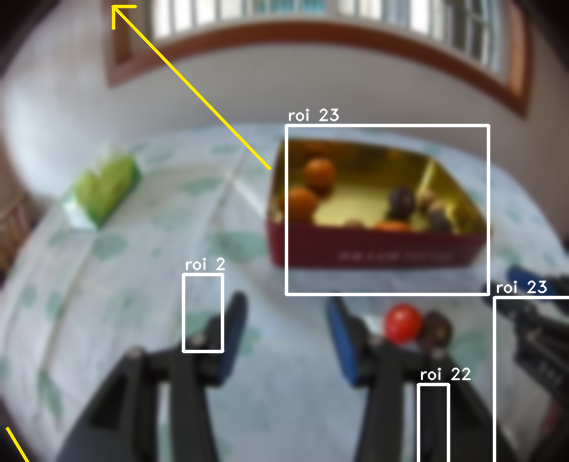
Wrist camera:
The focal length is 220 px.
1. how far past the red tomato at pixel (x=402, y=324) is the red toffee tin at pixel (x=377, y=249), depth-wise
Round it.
Roughly 0.04 m
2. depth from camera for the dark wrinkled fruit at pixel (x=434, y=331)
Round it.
Roughly 0.13 m
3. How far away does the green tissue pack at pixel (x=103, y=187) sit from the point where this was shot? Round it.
Roughly 0.23 m
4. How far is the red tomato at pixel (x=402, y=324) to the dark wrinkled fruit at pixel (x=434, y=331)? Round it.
Roughly 0.03 m
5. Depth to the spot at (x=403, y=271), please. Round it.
Roughly 0.19 m
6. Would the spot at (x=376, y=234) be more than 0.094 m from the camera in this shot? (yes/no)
Yes
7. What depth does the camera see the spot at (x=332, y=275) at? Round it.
Roughly 0.19 m
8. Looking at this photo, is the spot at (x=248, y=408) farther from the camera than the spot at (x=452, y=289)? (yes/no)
No
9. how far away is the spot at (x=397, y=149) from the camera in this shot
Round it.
Roughly 0.27 m
